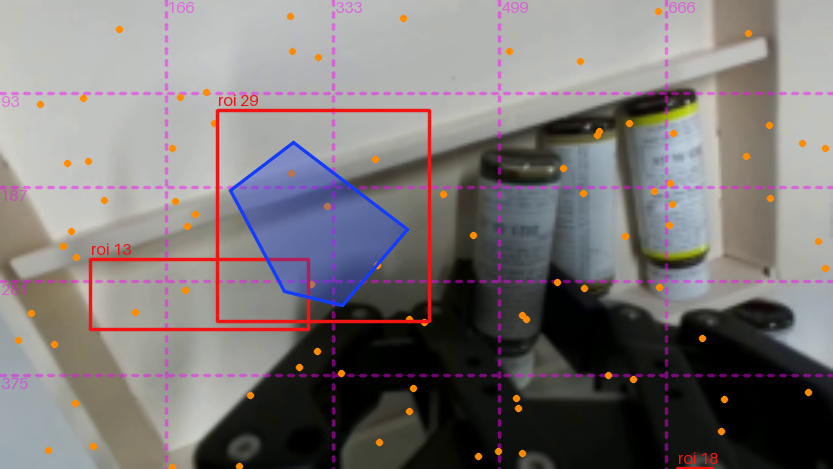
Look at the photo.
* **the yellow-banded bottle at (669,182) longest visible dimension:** 79 mm
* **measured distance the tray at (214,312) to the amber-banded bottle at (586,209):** 135 mm
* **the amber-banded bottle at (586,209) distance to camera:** 164 mm
